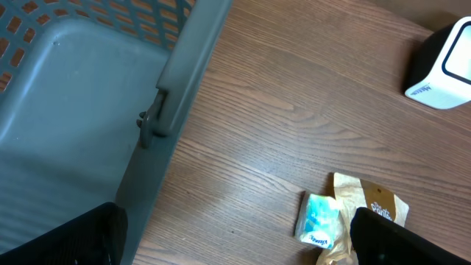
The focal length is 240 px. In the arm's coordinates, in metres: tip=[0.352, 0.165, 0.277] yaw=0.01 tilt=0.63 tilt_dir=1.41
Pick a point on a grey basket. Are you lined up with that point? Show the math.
Grey basket: pixel (90, 51)
Where the gripper would land, going straight down: (212, 183)
Error right in the picture ≈ -0.185 m
Error up in the picture ≈ 0.190 m
Picture right, in the arm's axes = (cos(yaw), sin(yaw)) = (cos(0.01), sin(0.01)) = (1.000, 0.010)
Picture up, in the arm's axes = (-sin(yaw), cos(yaw)) = (-0.010, 1.000)
Move = error right × picture right + error up × picture up = -0.185 × (1.000, 0.010) + 0.190 × (-0.010, 1.000) = (-0.187, 0.188) m
New position = tip + move = (0.352, 0.165) + (-0.187, 0.188) = (0.165, 0.353) m
Length of the move = √((-0.187)² + 0.188²) = 0.265 m
Lined up (within 0.02 m)? 0.265 ≥ 0.02, so no
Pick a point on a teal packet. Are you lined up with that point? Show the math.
Teal packet: pixel (318, 217)
Where the gripper would land, going straight down: (212, 183)
Error right in the picture ≈ 0.156 m
Error up in the picture ≈ -0.048 m
Picture right, in the arm's axes = (cos(yaw), sin(yaw)) = (cos(0.01), sin(0.01)) = (1.000, 0.010)
Picture up, in the arm's axes = (-sin(yaw), cos(yaw)) = (-0.010, 1.000)
Move = error right × picture right + error up × picture up = 0.156 × (1.000, 0.010) + (-0.048) × (-0.010, 1.000) = (0.156, -0.046) m
New position = tip + move = (0.352, 0.165) + (0.156, -0.046) = (0.508, 0.119) m
Length of the move = √(0.156² + (-0.046)²) = 0.163 m
Lined up (within 0.02 m)? 0.163 ≥ 0.02, so no
